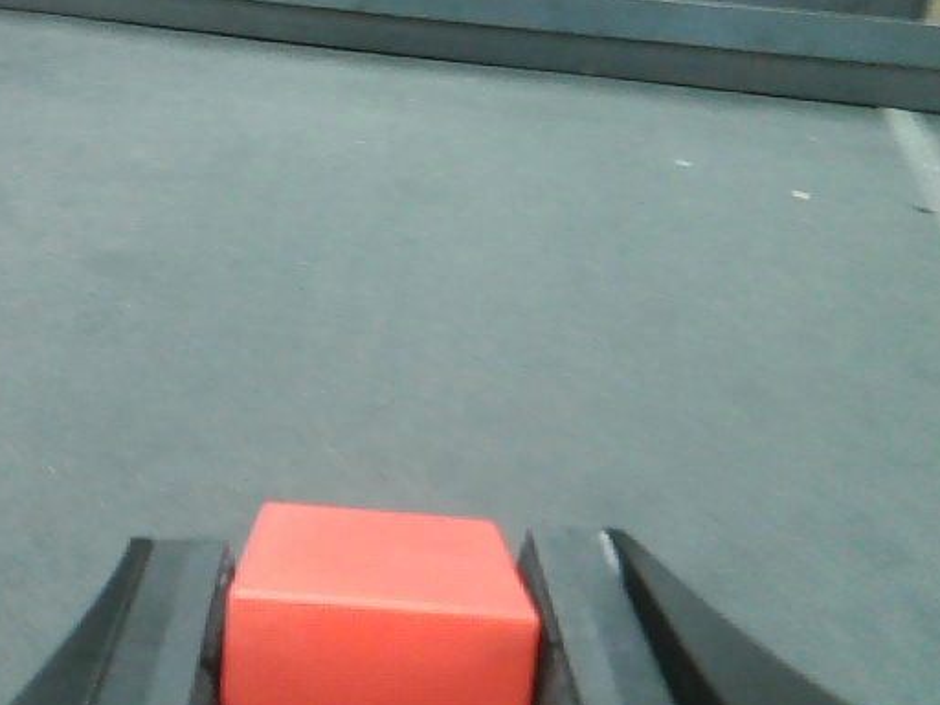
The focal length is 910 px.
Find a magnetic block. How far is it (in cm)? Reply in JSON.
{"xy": [379, 645], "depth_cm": 9.7}
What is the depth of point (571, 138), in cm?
81.0
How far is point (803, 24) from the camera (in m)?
0.853
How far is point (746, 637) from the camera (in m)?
0.091
